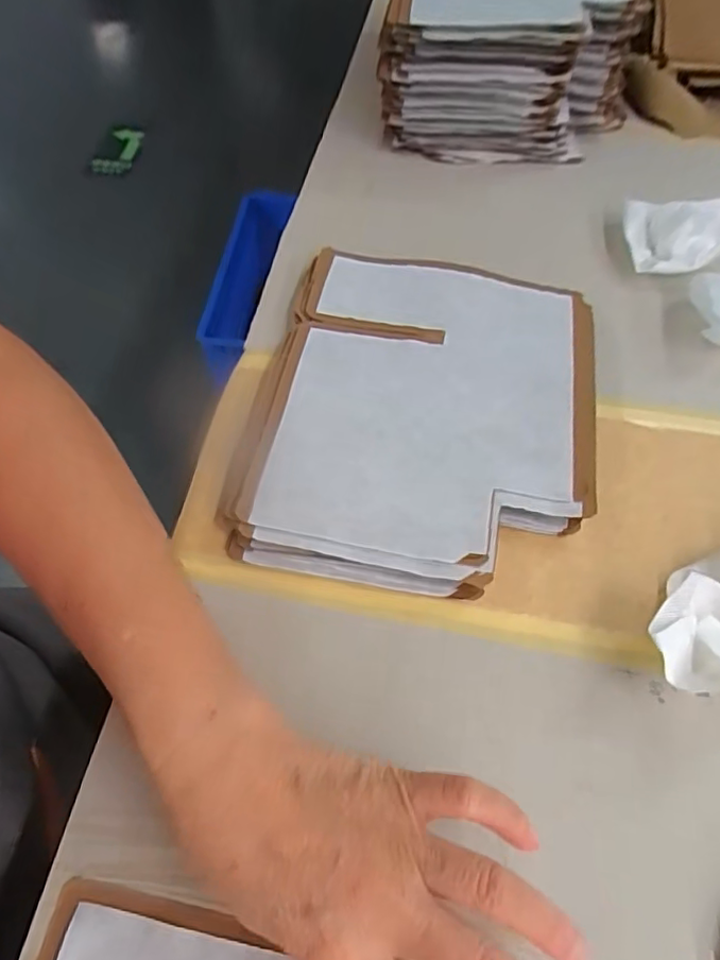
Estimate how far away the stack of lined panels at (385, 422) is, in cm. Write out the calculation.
Endpoints: (222, 492), (595, 490)
Actual span ≈ 24.0 cm
Apparent span = √((595 - 222)² + (492 - 490)²) = 373 px
Focal length ≈ 610 px
Distance = focal length · actual span / apparent span = 610 · 24.0 / 373 = 39.2 cm
